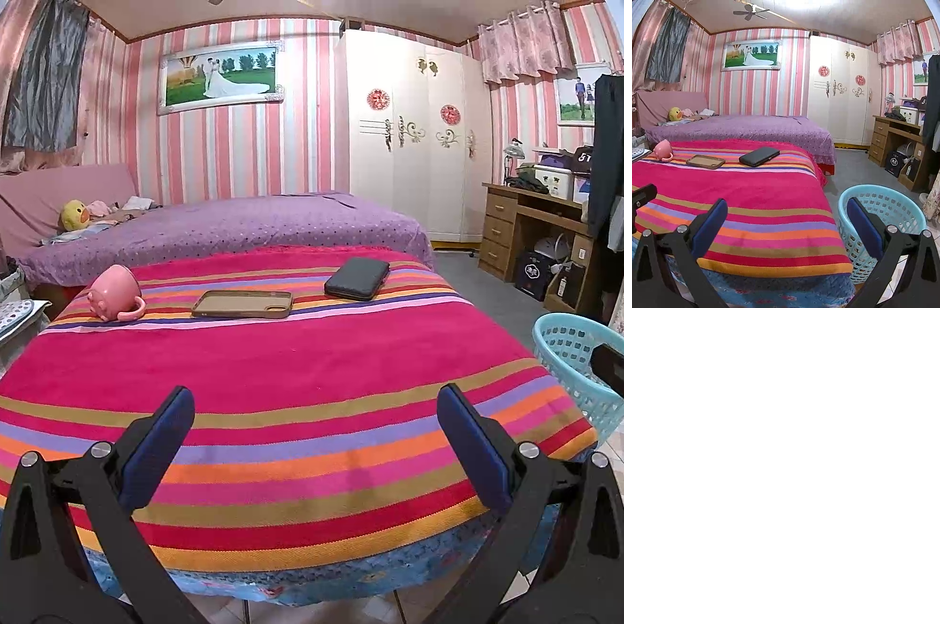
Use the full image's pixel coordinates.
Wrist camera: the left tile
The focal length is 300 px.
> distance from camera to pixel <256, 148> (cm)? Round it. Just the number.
266
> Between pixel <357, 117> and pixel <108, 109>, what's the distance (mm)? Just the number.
2476
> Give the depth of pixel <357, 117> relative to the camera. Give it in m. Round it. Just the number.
2.11
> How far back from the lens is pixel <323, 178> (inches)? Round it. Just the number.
114
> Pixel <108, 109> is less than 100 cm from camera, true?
no
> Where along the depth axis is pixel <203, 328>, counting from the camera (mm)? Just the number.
381
